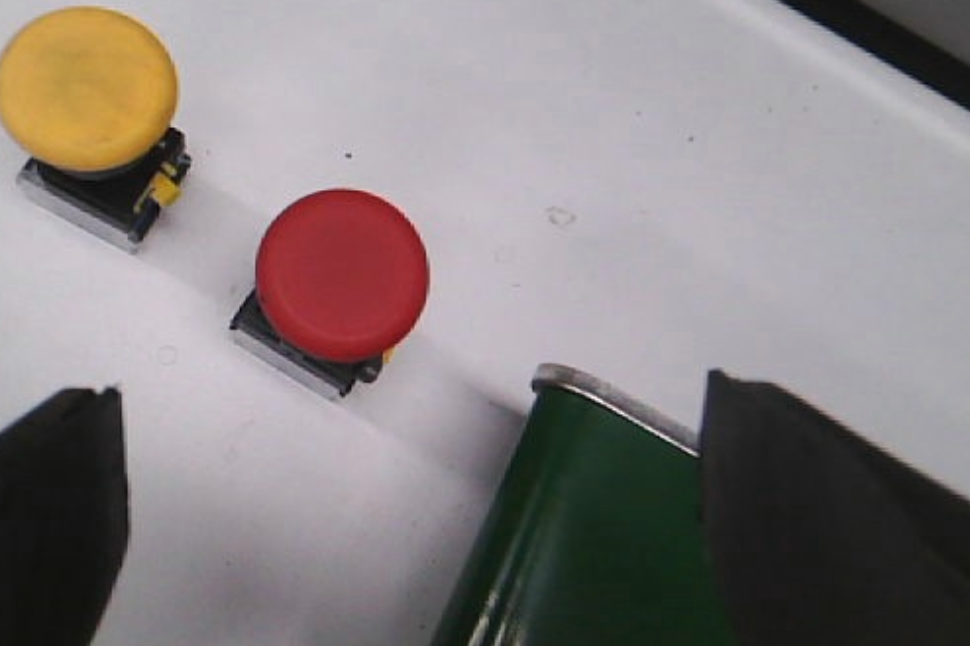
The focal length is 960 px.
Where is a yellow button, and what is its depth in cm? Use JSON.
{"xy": [85, 73], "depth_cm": 21.0}
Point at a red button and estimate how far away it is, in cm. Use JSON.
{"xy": [342, 260], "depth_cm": 21.1}
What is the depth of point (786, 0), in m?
0.35
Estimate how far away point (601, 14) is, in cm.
33.2
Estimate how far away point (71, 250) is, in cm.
27.2
